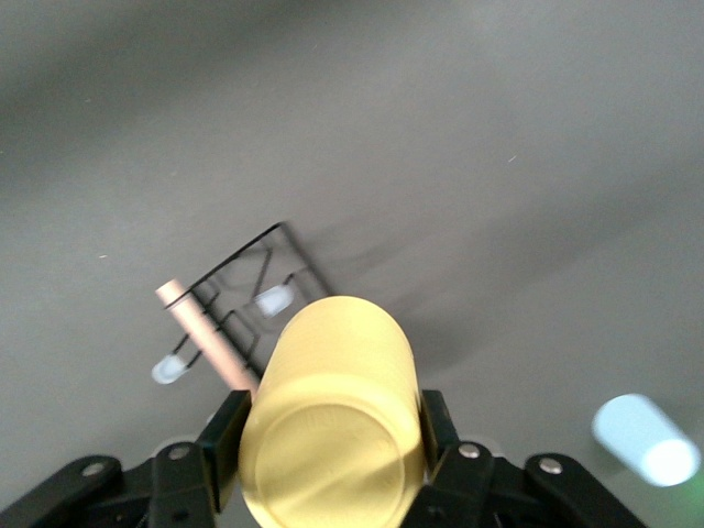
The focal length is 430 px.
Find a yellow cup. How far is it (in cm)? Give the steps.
Pixel: (331, 448)
Endpoints: (251, 411), (418, 411)
Size in the image = 418 − 251 = 167 px
True size ≈ 5.2 cm
Depth = focal length × true size / size in the image = 430 × 5.2 / 167 = 13.4 cm
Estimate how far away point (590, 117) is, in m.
0.459
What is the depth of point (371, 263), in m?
0.486
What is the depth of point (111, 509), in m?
0.102
